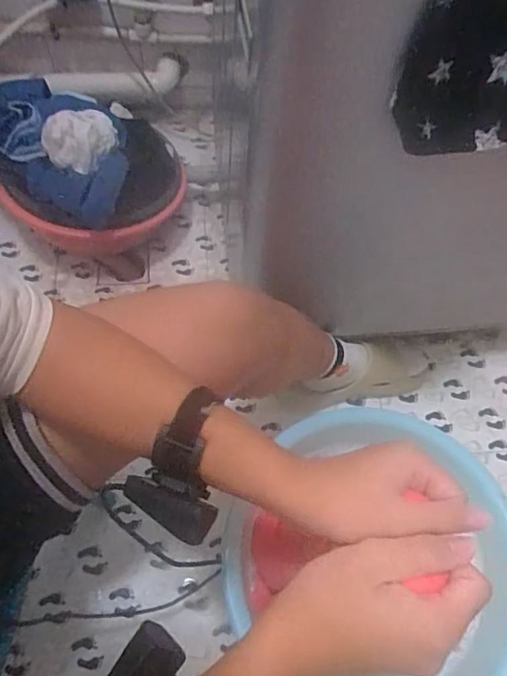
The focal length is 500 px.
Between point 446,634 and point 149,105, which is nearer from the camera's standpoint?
point 446,634

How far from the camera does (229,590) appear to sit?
1.792ft

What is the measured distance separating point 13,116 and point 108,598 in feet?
2.610

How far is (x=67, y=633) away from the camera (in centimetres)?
72.6

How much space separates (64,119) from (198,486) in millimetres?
694

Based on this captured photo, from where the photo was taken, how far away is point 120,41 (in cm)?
108.7

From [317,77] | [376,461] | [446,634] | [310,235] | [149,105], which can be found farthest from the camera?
[149,105]

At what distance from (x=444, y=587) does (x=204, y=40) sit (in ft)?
3.735

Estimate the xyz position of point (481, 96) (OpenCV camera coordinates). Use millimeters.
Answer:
(180, -191, 398)

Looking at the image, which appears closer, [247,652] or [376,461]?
[247,652]

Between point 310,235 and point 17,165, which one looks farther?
point 310,235

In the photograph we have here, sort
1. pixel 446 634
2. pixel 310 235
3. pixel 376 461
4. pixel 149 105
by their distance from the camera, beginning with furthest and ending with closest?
pixel 149 105 > pixel 310 235 > pixel 376 461 > pixel 446 634

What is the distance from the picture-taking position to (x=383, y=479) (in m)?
0.329

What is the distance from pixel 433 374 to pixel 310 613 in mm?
729

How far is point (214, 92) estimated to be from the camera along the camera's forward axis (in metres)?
1.161

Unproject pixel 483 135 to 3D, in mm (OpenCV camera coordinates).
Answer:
(186, -164, 408)

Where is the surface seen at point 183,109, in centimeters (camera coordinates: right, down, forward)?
(-16.9, -55.0, 121.4)

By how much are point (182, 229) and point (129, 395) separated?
2.497 ft

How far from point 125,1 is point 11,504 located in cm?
99.2

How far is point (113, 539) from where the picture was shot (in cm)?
77.6

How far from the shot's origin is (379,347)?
2.897 feet

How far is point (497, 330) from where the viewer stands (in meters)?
0.987

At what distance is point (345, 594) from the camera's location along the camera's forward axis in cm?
29.1
